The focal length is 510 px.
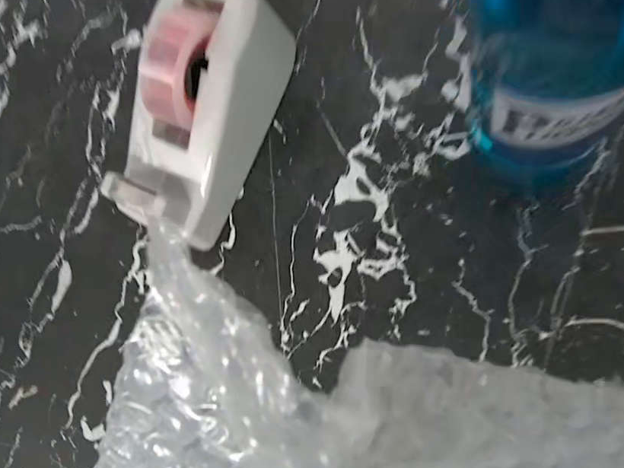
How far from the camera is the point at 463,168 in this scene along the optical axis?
9.38 inches

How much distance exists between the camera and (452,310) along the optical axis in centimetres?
23.1

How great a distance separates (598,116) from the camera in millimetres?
146

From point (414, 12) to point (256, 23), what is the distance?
0.272 feet

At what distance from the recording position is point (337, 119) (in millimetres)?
259

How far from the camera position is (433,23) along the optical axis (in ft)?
0.828

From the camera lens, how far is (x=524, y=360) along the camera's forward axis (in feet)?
0.721

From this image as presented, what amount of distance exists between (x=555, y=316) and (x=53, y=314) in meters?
0.258

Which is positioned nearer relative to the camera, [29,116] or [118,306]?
[118,306]

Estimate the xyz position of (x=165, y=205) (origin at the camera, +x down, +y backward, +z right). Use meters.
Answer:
(-0.013, -0.235, -0.068)

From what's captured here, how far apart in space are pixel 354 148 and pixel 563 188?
0.096m

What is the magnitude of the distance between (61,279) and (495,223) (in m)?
0.234

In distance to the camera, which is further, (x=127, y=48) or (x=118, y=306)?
(x=127, y=48)

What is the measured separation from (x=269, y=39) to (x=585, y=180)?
15.5 centimetres

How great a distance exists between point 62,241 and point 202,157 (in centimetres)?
11.5

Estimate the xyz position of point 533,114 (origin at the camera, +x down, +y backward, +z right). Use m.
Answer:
(-0.032, -0.147, 0.063)

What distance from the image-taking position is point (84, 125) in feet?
0.986

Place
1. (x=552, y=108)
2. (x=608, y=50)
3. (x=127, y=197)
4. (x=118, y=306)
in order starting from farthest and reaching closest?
(x=118, y=306), (x=127, y=197), (x=552, y=108), (x=608, y=50)

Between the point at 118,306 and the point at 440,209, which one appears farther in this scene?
the point at 118,306

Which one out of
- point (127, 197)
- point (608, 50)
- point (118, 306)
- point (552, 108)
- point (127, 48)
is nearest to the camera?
point (608, 50)

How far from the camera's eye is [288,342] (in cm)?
24.9

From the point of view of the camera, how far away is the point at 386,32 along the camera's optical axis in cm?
25.8

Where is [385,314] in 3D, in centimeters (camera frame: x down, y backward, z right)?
(3.4, -23.8, 3.3)
